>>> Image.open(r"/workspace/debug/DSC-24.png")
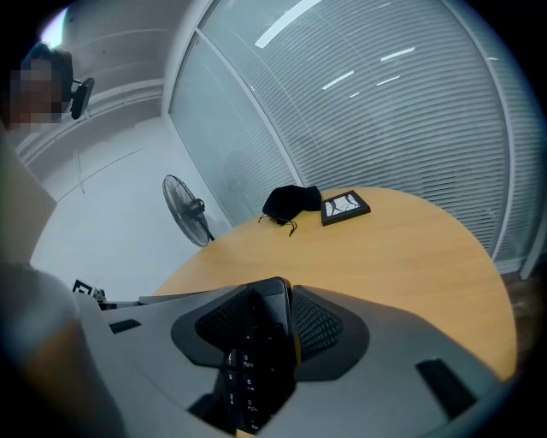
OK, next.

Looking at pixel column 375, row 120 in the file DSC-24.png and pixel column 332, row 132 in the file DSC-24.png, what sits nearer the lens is pixel column 375, row 120 in the file DSC-24.png.
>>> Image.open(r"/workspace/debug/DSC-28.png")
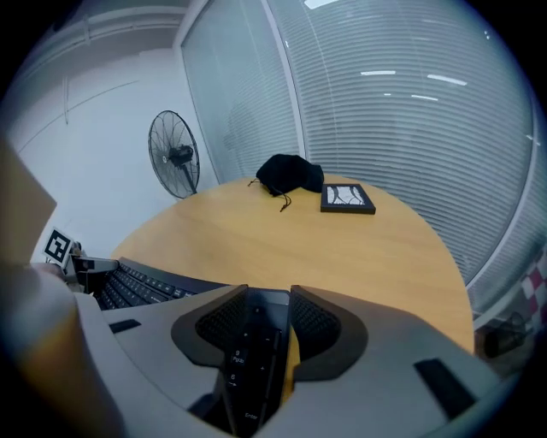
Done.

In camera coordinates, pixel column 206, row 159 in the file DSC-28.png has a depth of 1059 millimetres.
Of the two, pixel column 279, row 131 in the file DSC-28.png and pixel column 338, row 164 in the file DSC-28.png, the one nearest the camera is pixel column 338, row 164 in the file DSC-28.png.
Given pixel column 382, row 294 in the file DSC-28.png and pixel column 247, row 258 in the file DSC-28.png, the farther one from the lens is pixel column 247, row 258 in the file DSC-28.png.
